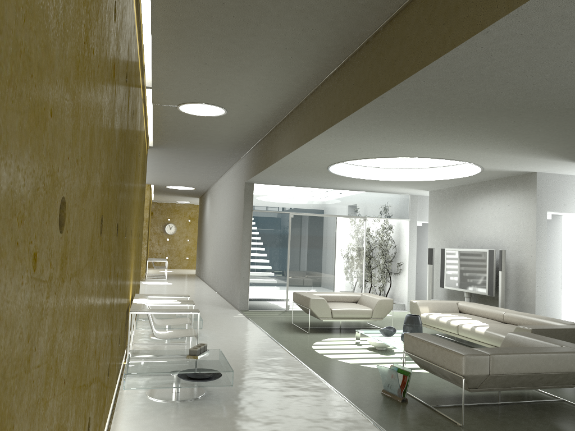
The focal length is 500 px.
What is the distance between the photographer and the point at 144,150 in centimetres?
811

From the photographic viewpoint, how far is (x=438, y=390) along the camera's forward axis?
16.5 ft

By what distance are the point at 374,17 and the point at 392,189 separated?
7.02 meters

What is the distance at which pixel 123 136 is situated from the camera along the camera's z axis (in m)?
3.27

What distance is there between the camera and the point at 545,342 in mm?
4790

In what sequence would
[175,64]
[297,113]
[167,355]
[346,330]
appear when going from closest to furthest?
1. [167,355]
2. [175,64]
3. [297,113]
4. [346,330]

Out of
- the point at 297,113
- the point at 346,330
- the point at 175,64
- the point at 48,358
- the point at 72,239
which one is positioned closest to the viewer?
the point at 48,358

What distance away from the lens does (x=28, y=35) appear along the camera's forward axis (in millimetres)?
884

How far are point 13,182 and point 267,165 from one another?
7682mm

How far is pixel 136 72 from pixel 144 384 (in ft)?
8.91

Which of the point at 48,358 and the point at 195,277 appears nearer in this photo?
the point at 48,358

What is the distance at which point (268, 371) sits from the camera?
18.0ft

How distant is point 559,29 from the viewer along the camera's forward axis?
2867 millimetres

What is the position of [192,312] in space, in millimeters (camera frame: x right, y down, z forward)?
(-1004, 1022, 5253)

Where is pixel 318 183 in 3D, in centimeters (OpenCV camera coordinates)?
(65, -66, 1032)

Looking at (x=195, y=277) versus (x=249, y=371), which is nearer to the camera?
(x=249, y=371)

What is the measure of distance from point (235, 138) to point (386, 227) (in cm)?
475

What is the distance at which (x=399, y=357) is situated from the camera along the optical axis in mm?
6507

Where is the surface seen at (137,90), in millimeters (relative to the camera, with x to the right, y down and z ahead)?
(-1453, -1213, 4834)

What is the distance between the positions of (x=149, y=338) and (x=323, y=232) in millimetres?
4942

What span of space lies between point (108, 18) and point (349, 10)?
8.01 feet

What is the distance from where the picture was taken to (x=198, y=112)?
748 centimetres

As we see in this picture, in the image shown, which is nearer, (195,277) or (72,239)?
(72,239)
